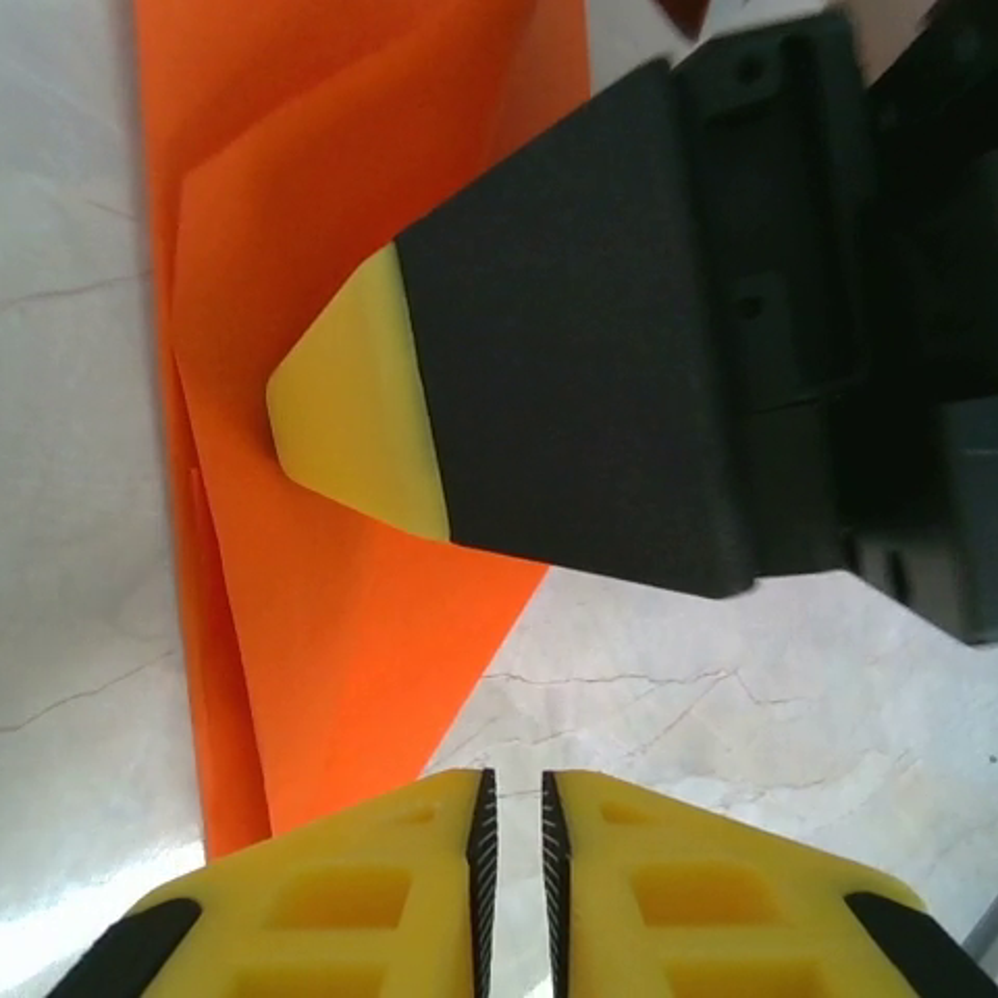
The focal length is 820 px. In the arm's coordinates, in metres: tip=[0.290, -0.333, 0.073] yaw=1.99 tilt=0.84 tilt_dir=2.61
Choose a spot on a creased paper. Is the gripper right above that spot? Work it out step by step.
Creased paper: pixel (339, 626)
Going straight down, the gripper lands at: (296, 718)
Offset right in the image ≈ 0.008 m
Offset up in the image ≈ 0.014 m
Image right, in the arm's axes = (cos(yaw), sin(yaw)) = (cos(1.99), sin(1.99)) = (-0.407, 0.913)
Image up, in the arm's axes = (-sin(yaw), cos(yaw)) = (-0.913, -0.407)
Move = offset right * image right + offset up * image up = 0.008 * (-0.407, 0.913) + 0.014 * (-0.913, -0.407) = (-0.016, 0.002) m
Goal = tip + move = (0.290, -0.333) + (-0.016, 0.002) = (0.274, -0.331) m
Distance to move = sqrt((-0.016)^2 + 0.002^2) = 0.016 m
Lined up (within 0.02 m)? 0.016 < 0.02, so yes
